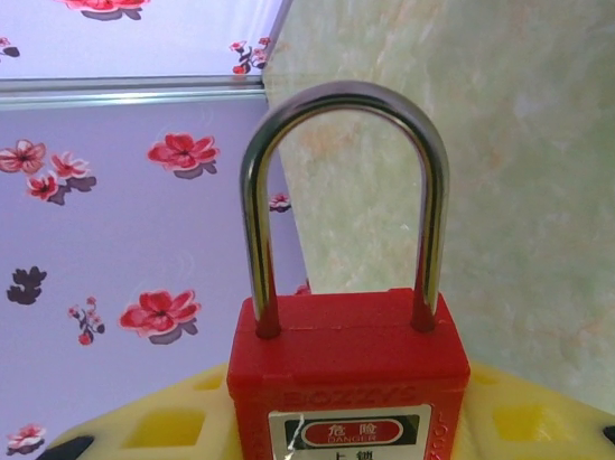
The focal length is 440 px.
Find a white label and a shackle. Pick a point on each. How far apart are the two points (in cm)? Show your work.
White label: pixel (370, 444), depth ≈ 7.9 cm
Shackle: pixel (342, 94), depth ≈ 6.7 cm
Offset across the image ≈ 6.1 cm
Depth offset = 7.9 − 6.7 = 1.2 cm
Distance = √(offset across the image² + depth offset²) = √(6.1² + 1.2²) = 6.2 cm
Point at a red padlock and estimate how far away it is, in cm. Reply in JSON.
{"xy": [347, 392], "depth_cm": 7.3}
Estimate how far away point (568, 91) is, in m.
0.244
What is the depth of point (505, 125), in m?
0.289
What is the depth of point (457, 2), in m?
0.312
